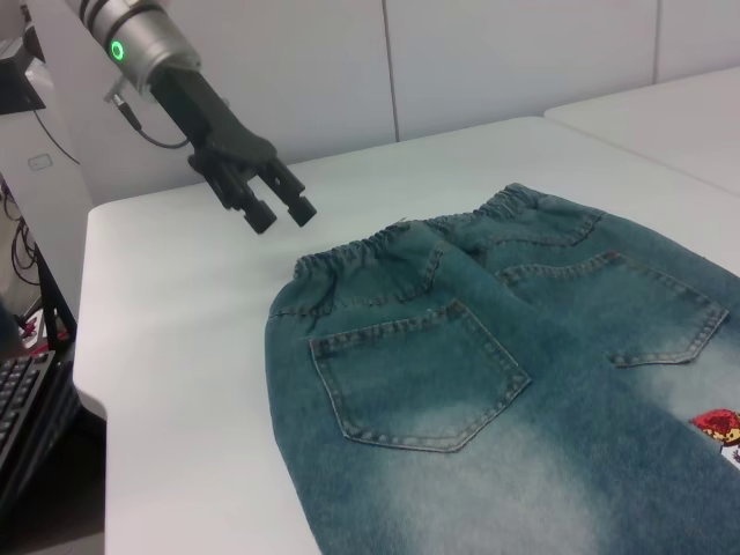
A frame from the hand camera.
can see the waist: yes
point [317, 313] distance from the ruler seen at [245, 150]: not in view
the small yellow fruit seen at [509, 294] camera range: not in view
